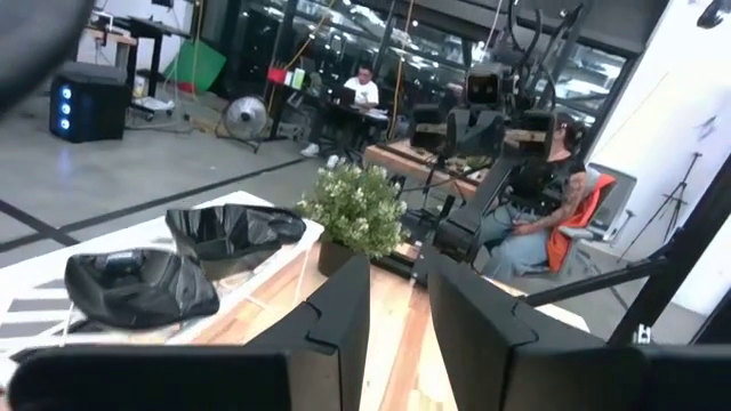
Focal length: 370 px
Identify whichever of the surface at (449, 166) and the surface at (513, 130) lies farther from the camera.

the surface at (449, 166)

For this photo, is the surface at (660, 50) or the surface at (350, 364) closer to the camera?

the surface at (350, 364)

Checking: how far is the surface at (250, 162) from my camera right now?

3.8m

Along the viewing direction, how far away is the surface at (636, 120)?

3.8m

So how far away from us is the surface at (316, 87) in this picture?

4.3m

What distance separates the surface at (513, 130) from the surface at (660, 50)?

4.4m

Quick check: how far is the surface at (636, 120) from the surface at (350, 364)?

4.7m

